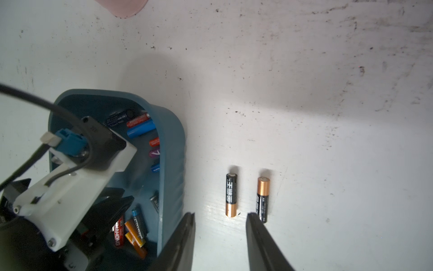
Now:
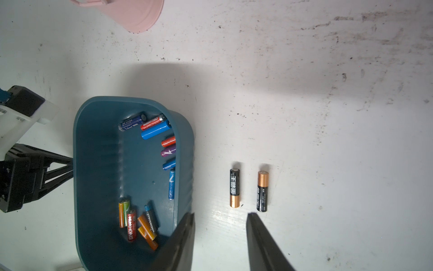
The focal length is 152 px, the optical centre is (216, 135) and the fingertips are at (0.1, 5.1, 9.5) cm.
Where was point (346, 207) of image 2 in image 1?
[357, 220]
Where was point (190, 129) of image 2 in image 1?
[181, 128]
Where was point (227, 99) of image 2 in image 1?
[225, 95]
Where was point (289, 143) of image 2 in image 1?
[294, 147]
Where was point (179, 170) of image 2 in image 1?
[164, 173]
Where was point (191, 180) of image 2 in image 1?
[182, 184]
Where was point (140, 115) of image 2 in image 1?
[126, 111]
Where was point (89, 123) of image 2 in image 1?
[67, 118]
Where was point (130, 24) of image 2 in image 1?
[117, 7]
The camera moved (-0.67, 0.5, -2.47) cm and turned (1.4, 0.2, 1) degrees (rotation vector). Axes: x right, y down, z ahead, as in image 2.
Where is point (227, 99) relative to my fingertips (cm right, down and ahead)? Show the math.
Match in image 1: (225, 95)
Lens distortion: small
Without the rotation = (225, 95) rotated by (-1.4, -0.2, -1) degrees = (224, 99)
Disparity in x = 224 − 227 = -3 px, too small to triangulate
Depth ≈ 21.1 cm
Right of the camera ≈ 1.5 cm
Down from the camera ≈ -4.6 cm
Offset = (right, down, depth) − fingertips = (1.5, -4.6, 21.1) − (0.1, 5.1, 9.5) = (1.4, -9.7, 11.6) cm
Between the fingers? no
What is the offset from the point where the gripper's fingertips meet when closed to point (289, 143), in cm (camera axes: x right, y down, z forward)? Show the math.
Match in image 1: (294, 147)
Lens distortion: small
Without the rotation = (294, 147) rotated by (-1.4, -0.2, -1) degrees = (294, 149)
Disparity in y = 149 − 143 = 6 px, too small to triangulate
Depth ≈ 19.5 cm
Right of the camera = (x − centre x) × depth / focal length = (289 − 216) × 19.5 / 152 = 9.4 cm
Down from the camera = (y − centre y) × depth / focal length = (143 − 135) × 19.5 / 152 = 1.0 cm
Offset = (right, down, depth) − fingertips = (9.4, 1.0, 19.5) − (0.1, 5.1, 9.5) = (9.3, -4.1, 10.0) cm
Between the fingers? no
